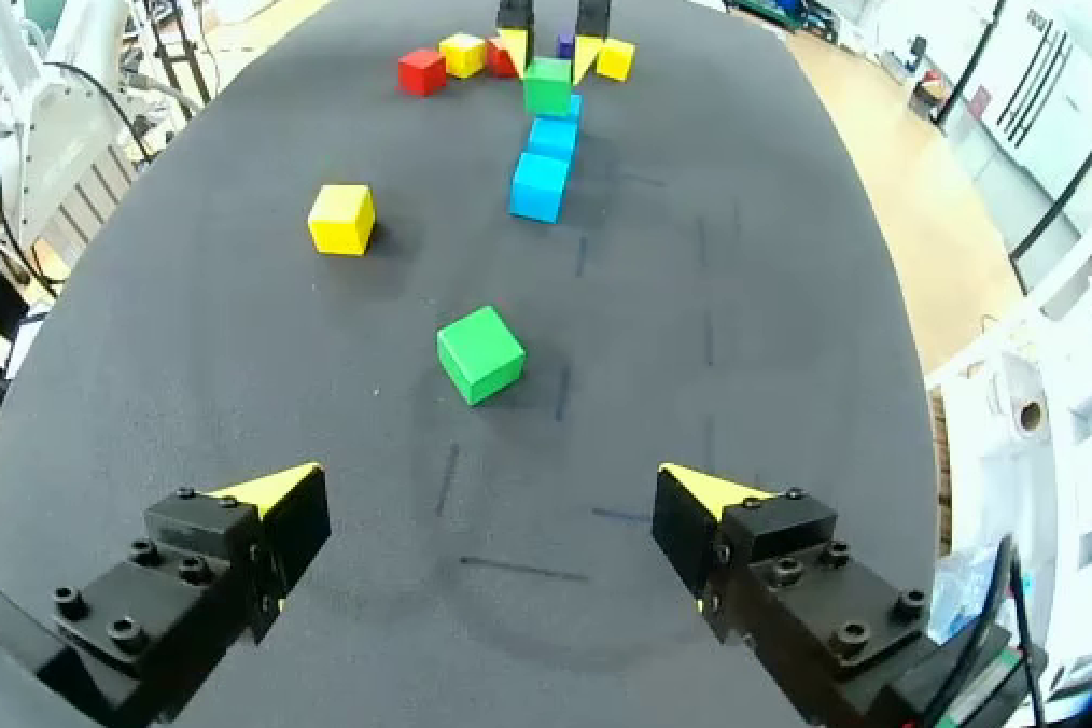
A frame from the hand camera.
After rotating the image 360 degrees, is the green cube located at (548,80) on the right or left of the yellow cube located at (343,214)?

right

Sweeping the green cube located at (548,80) closer to the yellow cube located at (343,214): fingers go on which side of the green cube located at (548,80), left or right, in the camera view?

right

Scanning the photo from top to bottom, do you reach the yellow cube located at (343,214) after the red cube located at (423,67)?

yes

